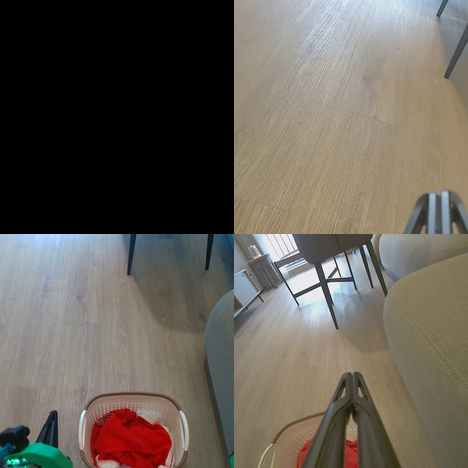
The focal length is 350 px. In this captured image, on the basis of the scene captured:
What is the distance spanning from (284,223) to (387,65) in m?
0.603

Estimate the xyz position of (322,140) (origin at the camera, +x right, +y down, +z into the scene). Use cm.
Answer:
(-5.7, 5.1, 77.2)

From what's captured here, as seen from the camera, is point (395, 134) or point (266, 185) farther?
point (395, 134)

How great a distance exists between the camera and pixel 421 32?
128.6 centimetres

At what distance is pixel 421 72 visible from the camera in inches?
42.03

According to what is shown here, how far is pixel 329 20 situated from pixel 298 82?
0.359m

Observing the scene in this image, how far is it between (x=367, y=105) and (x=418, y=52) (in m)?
0.375

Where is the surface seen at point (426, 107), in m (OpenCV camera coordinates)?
(0.201, -0.030, 0.937)

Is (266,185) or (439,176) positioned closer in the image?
(266,185)

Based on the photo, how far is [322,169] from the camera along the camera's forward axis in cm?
71.0

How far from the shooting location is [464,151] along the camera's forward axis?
2.694 ft

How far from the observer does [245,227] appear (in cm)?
59.2

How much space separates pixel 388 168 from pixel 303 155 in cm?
17.1

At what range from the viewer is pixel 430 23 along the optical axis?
1364mm

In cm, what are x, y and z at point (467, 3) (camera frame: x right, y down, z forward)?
(55.3, -55.7, 164.7)

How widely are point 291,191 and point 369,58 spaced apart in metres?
0.537

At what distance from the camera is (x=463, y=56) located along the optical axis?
1215 mm

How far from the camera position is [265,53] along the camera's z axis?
97.5 cm

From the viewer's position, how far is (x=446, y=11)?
1.496 metres

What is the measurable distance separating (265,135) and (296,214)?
0.197 m
